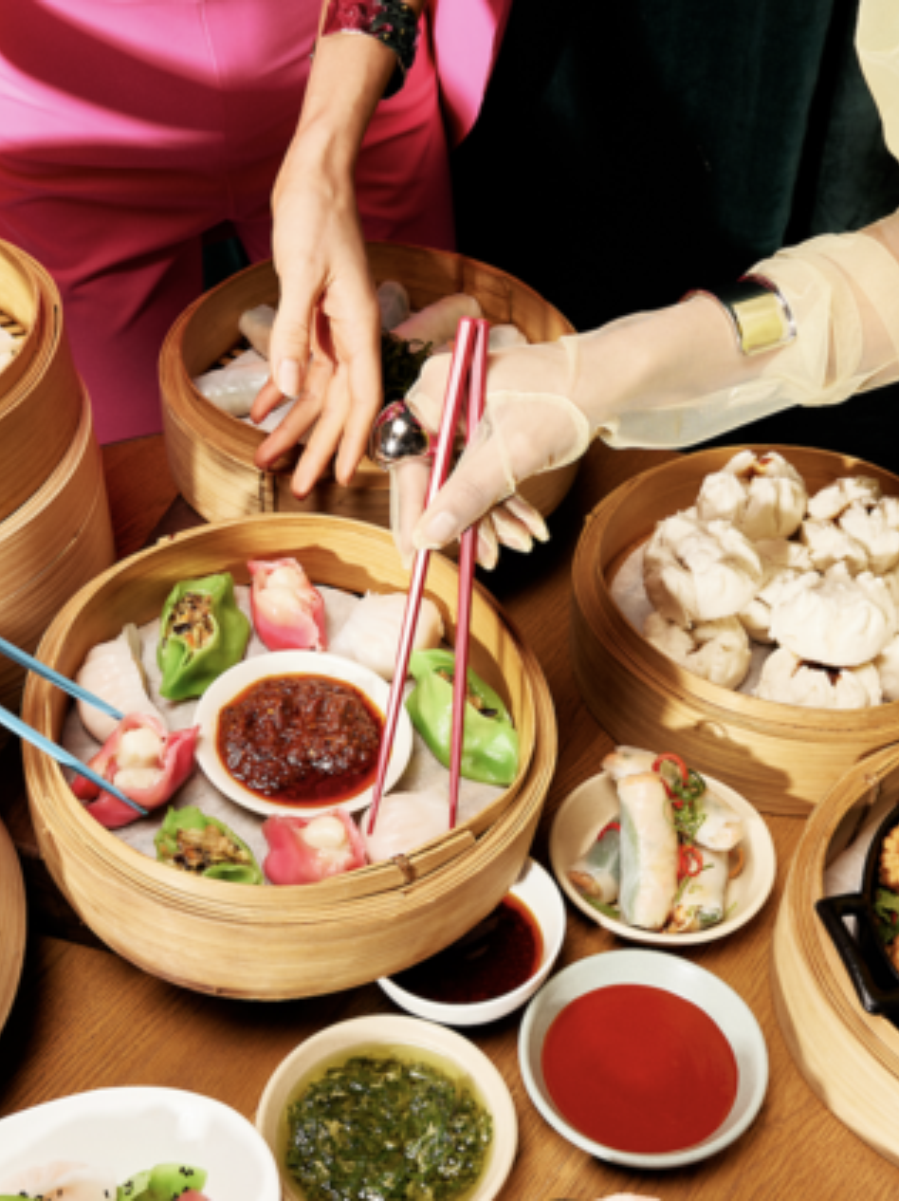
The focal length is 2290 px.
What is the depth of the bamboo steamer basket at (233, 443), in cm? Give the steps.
Endpoints: (166, 336), (574, 331)
Actual span ~ 20.7 cm
Apparent span = sqrt((574 - 166)**2 + (336 - 331)**2) = 408 px
Distance from the camera = focal length * actual span / apparent span = 2290 * 20.7 / 408 = 116.2 cm
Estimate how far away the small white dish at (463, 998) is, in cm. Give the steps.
Endpoints: (401, 1009), (556, 885)
Actual span ~ 8.2 cm
Apparent span = sqrt((556 - 401)**2 + (1009 - 885)**2) = 198 px
Distance from the camera = focal length * actual span / apparent span = 2290 * 8.2 / 198 = 94.8 cm
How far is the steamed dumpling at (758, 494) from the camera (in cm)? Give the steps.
Endpoints: (697, 494), (807, 494)
Actual span ~ 5.3 cm
Apparent span = 807 - 697 = 110 px
Distance from the camera = focal length * actual span / apparent span = 2290 * 5.3 / 110 = 110.3 cm
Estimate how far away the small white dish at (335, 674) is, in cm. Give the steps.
Endpoints: (196, 751), (410, 751)
Actual span ~ 9.6 cm
Apparent span = 410 - 196 = 214 px
Distance from the camera = focal length * actual span / apparent span = 2290 * 9.6 / 214 = 102.7 cm
